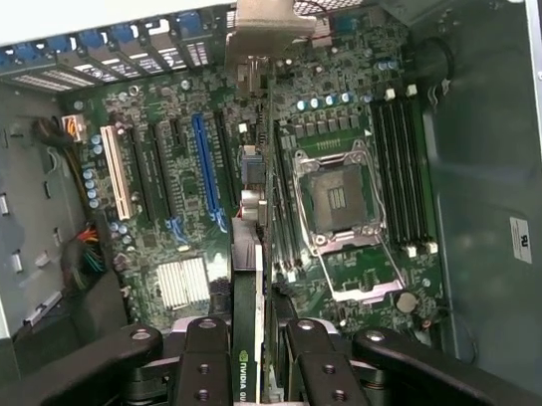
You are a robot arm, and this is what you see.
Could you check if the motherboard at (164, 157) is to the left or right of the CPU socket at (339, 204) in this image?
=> Left.
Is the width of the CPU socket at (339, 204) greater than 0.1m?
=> No.
